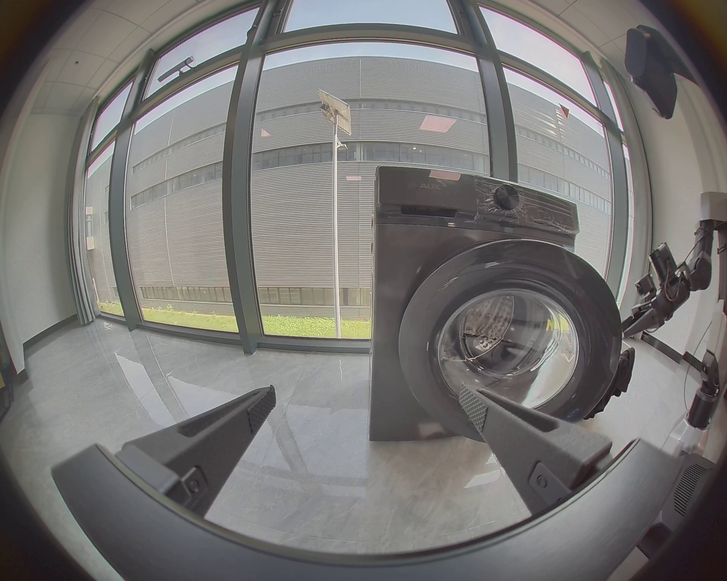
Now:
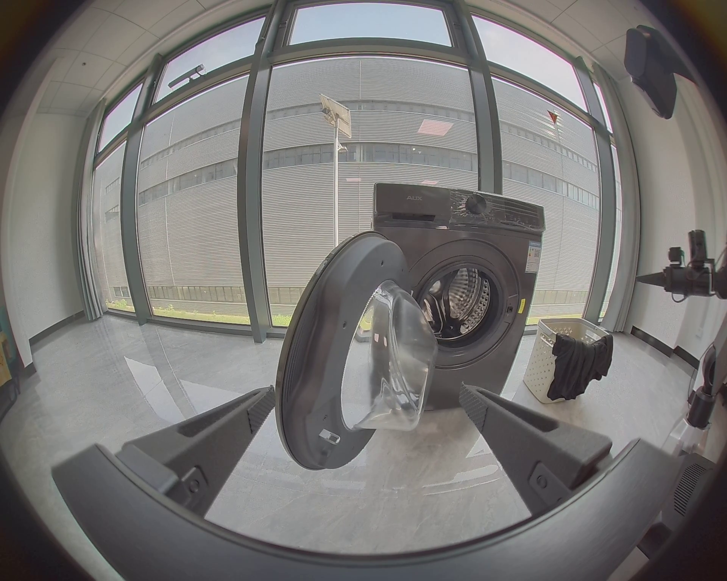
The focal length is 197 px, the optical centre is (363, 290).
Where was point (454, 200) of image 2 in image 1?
[480, 191]
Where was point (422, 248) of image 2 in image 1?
[439, 252]
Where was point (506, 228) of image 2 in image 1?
[539, 229]
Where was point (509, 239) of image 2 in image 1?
[543, 242]
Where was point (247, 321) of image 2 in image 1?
[236, 329]
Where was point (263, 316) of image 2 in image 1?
[253, 324]
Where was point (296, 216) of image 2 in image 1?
[288, 214]
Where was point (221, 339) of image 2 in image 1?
[210, 349]
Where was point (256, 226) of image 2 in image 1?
[244, 225]
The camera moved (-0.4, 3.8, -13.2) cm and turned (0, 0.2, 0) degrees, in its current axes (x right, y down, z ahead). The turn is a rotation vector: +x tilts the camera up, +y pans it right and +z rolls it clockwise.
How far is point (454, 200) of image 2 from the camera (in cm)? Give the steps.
In image 1: (480, 191)
Lens distortion: too large to triangulate
Estimated depth ≈ 49.1 cm
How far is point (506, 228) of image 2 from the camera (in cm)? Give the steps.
In image 1: (539, 229)
Lens distortion: too large to triangulate
Estimated depth ≈ 50.2 cm
